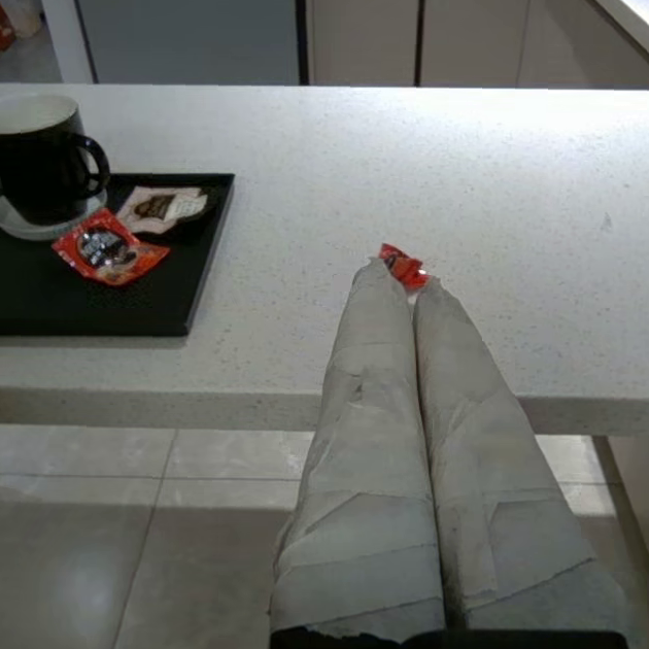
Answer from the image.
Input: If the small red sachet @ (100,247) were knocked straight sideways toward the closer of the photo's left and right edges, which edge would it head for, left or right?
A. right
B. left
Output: B.
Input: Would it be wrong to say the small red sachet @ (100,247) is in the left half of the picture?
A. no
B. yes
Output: A.
